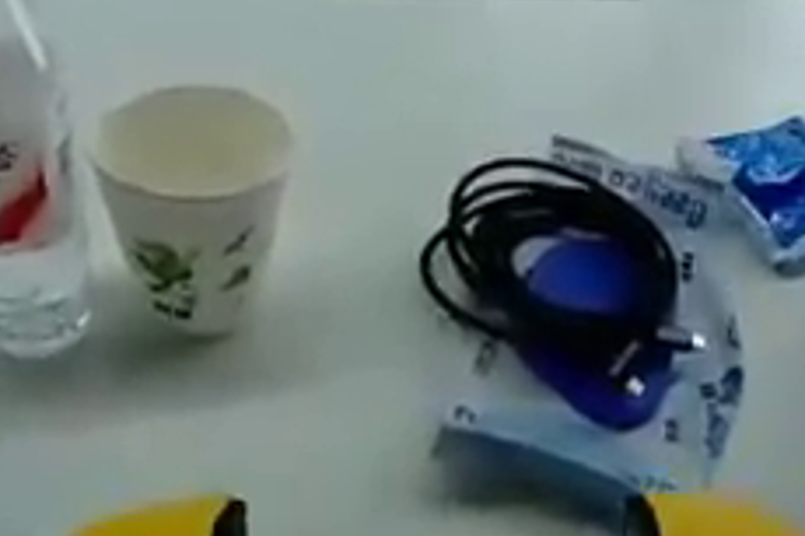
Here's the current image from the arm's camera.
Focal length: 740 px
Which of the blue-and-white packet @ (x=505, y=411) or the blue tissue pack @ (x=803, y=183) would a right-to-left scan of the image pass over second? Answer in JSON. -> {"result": "the blue-and-white packet"}
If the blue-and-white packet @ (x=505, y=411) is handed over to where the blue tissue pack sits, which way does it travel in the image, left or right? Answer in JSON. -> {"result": "right"}
